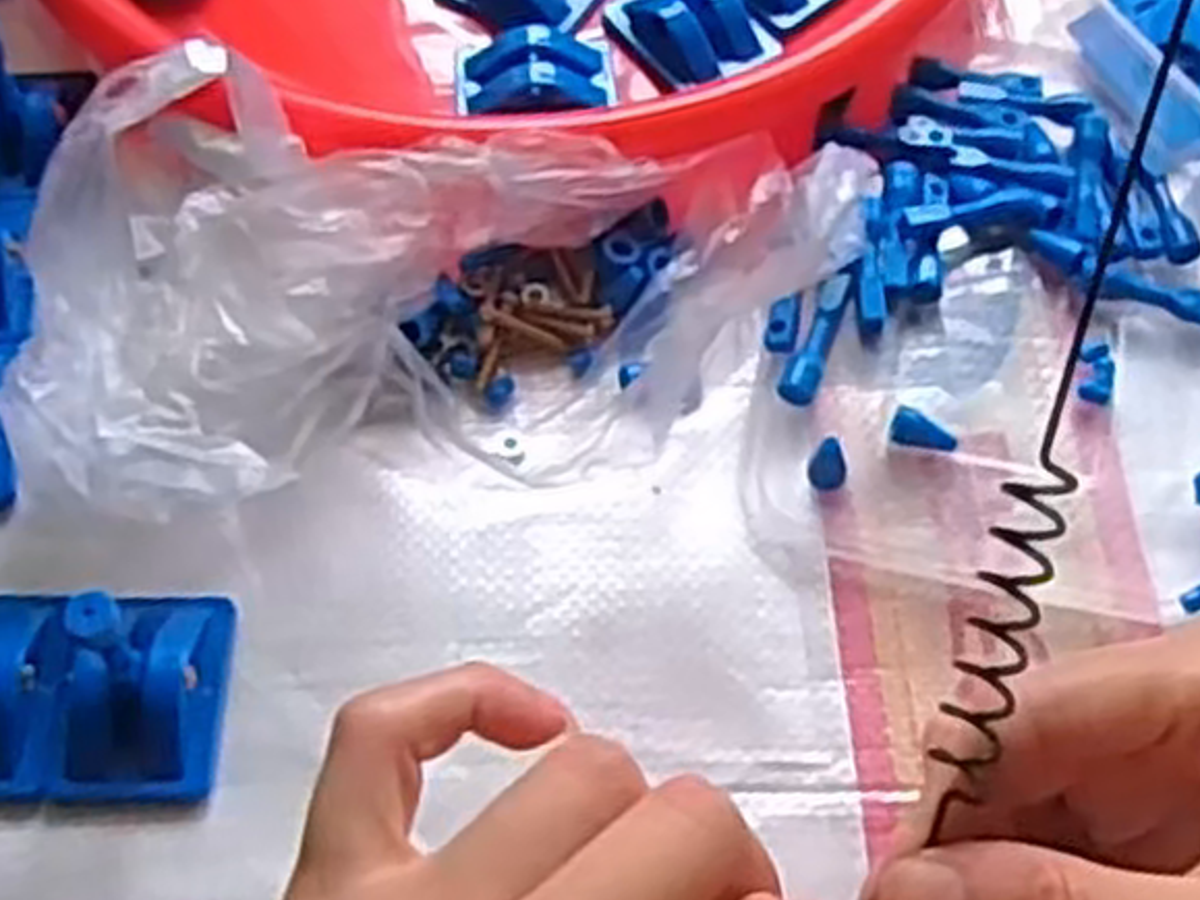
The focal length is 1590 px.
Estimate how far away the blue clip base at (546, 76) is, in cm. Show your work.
Edge pixels: (457, 77), (612, 72)
Real size: about 4.2 cm
Apparent size = sqrt((612 - 457)^2 + (77 - 72)^2) = 155 px
Depth = focal length * real size / apparent size = 1590 * 4.2 / 155 = 43.1 cm
